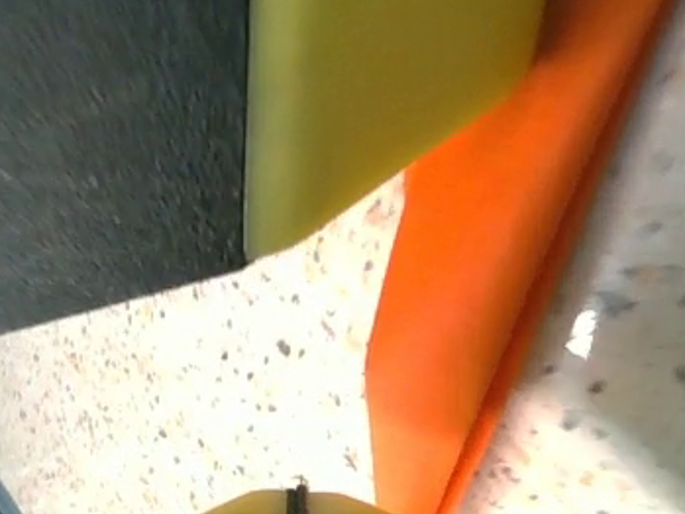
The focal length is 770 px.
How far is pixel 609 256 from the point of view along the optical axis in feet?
0.304

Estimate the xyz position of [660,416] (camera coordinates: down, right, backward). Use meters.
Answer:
(0.019, 0.037, -0.093)

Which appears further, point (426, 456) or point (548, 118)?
point (426, 456)

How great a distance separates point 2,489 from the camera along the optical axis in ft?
1.219

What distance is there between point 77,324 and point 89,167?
0.591 feet

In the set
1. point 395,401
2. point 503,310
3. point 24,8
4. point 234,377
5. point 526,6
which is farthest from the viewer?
point 234,377

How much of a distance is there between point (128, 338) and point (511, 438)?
0.123 m

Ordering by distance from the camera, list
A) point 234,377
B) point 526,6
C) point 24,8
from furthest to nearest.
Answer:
point 234,377 > point 526,6 > point 24,8

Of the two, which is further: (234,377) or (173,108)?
(234,377)

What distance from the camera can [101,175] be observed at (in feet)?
0.208

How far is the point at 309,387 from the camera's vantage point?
0.479 feet

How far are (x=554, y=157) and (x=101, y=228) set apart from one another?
54 mm

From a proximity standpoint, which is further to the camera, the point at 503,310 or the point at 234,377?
the point at 234,377

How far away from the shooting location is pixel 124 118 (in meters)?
0.061

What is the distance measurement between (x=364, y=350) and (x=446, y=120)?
2.42 inches

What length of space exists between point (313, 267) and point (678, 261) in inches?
2.53

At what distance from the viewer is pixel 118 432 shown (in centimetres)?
22.7

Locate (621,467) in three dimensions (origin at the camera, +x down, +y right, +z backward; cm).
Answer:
(2.7, 3.5, -9.9)

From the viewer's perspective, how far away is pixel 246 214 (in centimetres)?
6.6

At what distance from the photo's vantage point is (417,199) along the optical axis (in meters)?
0.110

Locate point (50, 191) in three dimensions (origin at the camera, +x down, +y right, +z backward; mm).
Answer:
(-6, -25, -64)

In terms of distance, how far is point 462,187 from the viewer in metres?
0.103
